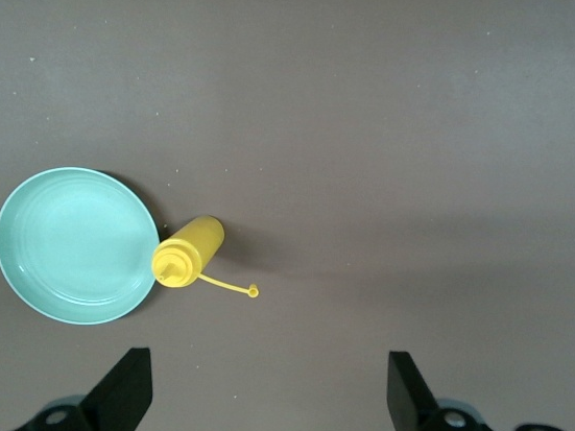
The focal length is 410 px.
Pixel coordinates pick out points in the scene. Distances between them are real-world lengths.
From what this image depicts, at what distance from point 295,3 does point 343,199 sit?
24.1 centimetres

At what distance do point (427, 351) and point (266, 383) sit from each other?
0.742ft

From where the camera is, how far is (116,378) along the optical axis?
0.419 feet

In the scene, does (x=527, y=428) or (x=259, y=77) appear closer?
(x=527, y=428)

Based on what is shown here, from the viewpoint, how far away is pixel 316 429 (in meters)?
0.571

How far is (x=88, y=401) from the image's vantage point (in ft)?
0.383

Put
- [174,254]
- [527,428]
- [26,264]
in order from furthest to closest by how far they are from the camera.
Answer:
1. [26,264]
2. [174,254]
3. [527,428]

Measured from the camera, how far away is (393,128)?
0.496m

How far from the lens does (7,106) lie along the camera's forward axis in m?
0.492

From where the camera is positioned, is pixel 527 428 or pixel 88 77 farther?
pixel 88 77

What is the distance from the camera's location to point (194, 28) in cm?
47.6

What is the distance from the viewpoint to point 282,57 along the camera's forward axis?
1.580 feet

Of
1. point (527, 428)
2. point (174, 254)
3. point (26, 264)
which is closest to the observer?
point (527, 428)

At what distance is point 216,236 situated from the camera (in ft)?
1.549

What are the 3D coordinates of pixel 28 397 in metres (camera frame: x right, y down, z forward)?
(-0.355, 0.249, 0.563)

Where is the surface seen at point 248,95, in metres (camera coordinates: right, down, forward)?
(-0.046, -0.145, 0.489)

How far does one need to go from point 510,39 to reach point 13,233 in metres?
0.653

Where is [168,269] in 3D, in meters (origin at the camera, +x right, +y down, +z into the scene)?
(-0.107, 0.049, 0.369)

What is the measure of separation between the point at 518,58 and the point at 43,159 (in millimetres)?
597

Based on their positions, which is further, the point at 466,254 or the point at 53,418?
the point at 466,254

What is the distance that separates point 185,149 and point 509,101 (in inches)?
16.02

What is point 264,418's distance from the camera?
22.40 inches

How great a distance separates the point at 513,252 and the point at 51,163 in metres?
0.603
